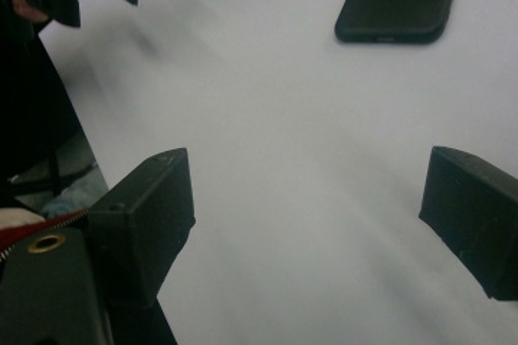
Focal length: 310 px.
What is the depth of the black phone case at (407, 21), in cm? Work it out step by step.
True size ≈ 7.6 cm
Edge pixels: (337, 21), (446, 21)
Size in the image = 446 − 337 = 109 px
Depth = focal length × true size ÷ size in the image = 310 × 7.6 ÷ 109 = 21.6 cm
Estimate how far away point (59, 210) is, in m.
0.325
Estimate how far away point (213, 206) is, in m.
0.215
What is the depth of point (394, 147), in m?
0.187
